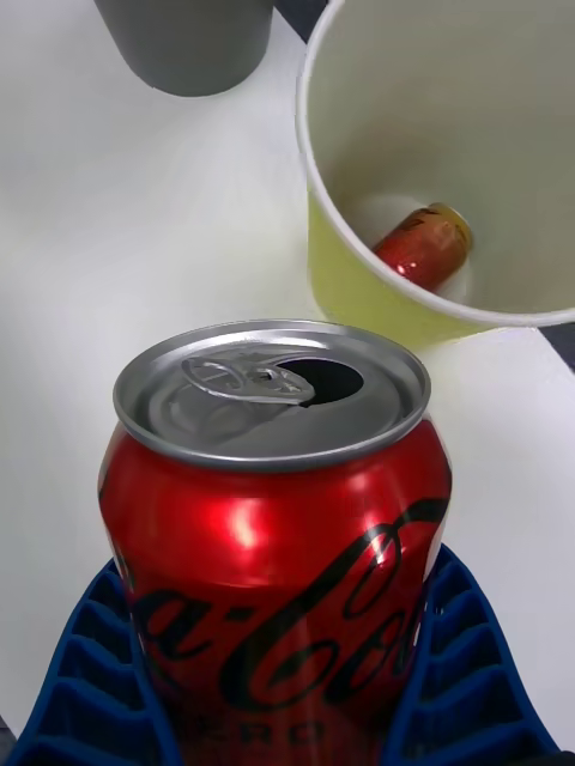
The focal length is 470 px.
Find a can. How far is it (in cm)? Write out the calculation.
Position in the image: (431, 245)
Edge pixels: (404, 220), (455, 271)
Apparent size = sqrt((455 - 404)^2 + (271 - 220)^2) = 72 px
Physical size ≈ 6.3 cm
Distance = focal length * physical size / apparent size = 470 * 6.3 / 72 = 41.1 cm
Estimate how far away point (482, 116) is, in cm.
33.8
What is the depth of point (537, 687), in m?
0.425
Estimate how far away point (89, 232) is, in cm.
44.6
